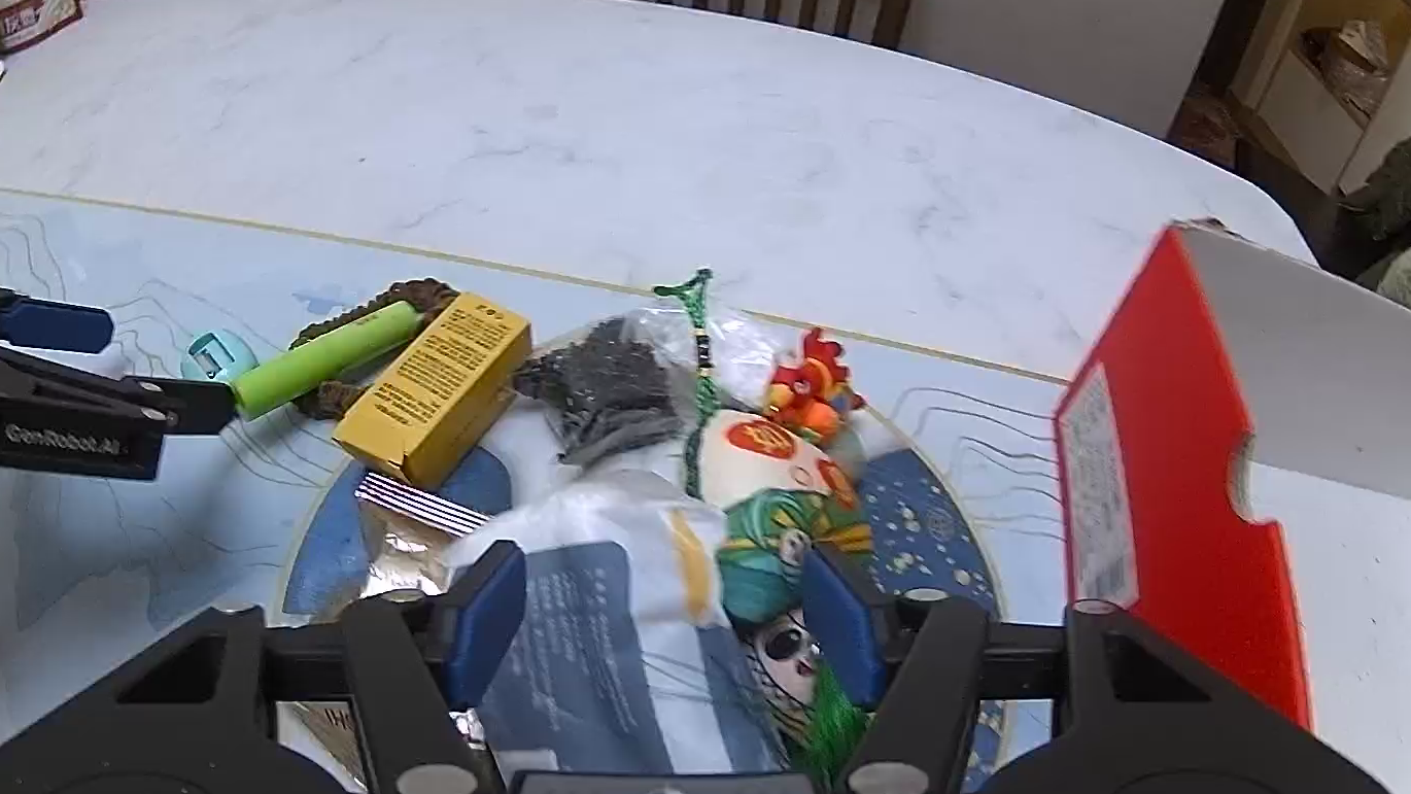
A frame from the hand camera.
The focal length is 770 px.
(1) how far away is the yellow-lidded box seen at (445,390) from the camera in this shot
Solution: About 25 cm
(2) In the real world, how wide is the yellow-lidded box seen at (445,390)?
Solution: About 4 cm
